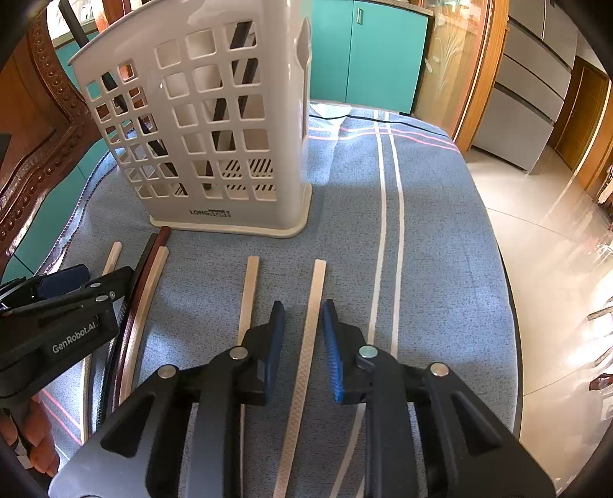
From the lens, the spot at 165,79 is about 7.3 centimetres away.
From the camera, the spot at 361,141 is more distant than the spot at 199,64 by 14.1 centimetres.
Straight-line distance, the spot at 361,141 to the spot at 175,350: 22.8 centimetres.
As the crow flies, the spot at 199,64 to the spot at 446,267 is 17.3 centimetres.
The distance between the lens and the spot at 351,269 is 13.8 centimetres.
